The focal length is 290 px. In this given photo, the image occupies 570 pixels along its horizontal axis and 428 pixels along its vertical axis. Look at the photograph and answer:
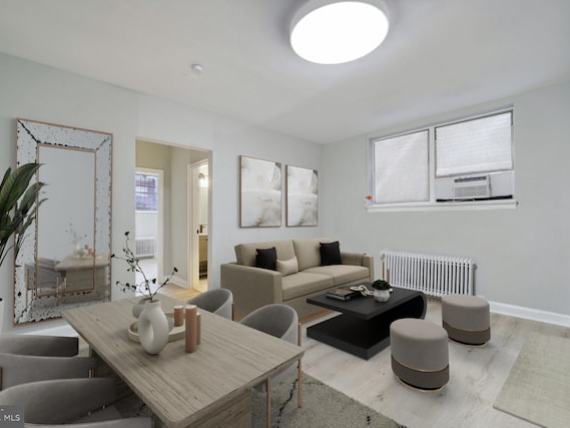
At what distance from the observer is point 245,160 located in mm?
4489

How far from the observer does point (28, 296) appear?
268 centimetres

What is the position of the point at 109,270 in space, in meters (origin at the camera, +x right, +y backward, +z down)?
(-1.98, -3.15, 0.63)

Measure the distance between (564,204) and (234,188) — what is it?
13.4ft

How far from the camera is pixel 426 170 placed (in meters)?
4.53

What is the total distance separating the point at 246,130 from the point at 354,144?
80.9 inches

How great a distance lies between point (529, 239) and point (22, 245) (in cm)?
554

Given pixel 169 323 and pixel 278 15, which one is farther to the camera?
pixel 278 15

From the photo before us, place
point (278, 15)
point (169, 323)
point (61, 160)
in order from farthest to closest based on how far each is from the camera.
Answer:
point (61, 160), point (278, 15), point (169, 323)

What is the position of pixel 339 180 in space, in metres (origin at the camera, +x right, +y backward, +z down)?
(1.04, -5.56, -0.64)

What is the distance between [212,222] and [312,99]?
2149mm

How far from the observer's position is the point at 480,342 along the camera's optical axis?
107 inches

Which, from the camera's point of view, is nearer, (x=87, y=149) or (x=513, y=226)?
(x=87, y=149)

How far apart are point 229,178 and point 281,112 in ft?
4.05

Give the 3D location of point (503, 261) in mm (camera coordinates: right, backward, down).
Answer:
(2785, -3745, 602)

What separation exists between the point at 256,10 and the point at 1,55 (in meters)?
2.50

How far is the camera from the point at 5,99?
259cm

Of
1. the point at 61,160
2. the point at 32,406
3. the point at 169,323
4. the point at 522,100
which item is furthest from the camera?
the point at 522,100

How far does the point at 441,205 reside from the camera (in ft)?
14.1

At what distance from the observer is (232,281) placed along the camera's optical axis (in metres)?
3.52

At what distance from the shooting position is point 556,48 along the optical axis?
2680 mm

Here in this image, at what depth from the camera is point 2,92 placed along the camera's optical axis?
2.58 m

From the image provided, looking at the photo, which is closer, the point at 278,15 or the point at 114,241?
the point at 278,15
